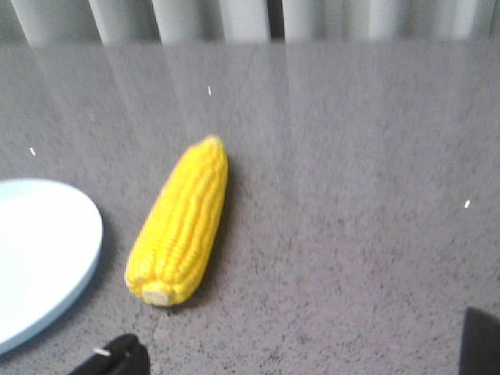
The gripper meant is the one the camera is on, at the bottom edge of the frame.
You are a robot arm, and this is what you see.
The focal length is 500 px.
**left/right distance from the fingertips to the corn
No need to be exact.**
4 inches to the left

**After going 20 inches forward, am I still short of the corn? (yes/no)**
No

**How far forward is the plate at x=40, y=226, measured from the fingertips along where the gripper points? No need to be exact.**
12 inches

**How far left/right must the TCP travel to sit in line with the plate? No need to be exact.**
9 inches to the left

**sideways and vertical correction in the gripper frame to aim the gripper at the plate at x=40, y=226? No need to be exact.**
9 inches to the left / 3 inches down

